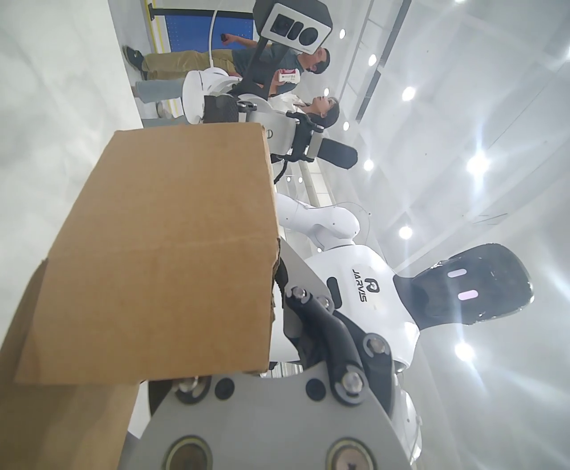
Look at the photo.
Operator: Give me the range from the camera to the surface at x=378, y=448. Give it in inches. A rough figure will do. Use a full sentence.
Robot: From the viewpoint of this photo, the surface at x=378, y=448 is 2 in away.
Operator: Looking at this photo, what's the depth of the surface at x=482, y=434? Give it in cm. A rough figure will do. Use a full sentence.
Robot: In this image, the depth of the surface at x=482, y=434 is roughly 286 cm.
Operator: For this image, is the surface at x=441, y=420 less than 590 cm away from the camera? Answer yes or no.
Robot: Yes.
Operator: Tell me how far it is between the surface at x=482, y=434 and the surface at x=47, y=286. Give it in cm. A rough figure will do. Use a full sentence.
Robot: The surface at x=482, y=434 and the surface at x=47, y=286 are 534 cm apart.
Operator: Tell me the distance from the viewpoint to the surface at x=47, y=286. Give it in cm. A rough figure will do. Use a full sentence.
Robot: In this image, the depth of the surface at x=47, y=286 is roughly 6 cm.
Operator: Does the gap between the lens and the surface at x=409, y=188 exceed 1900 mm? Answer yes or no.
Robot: Yes.
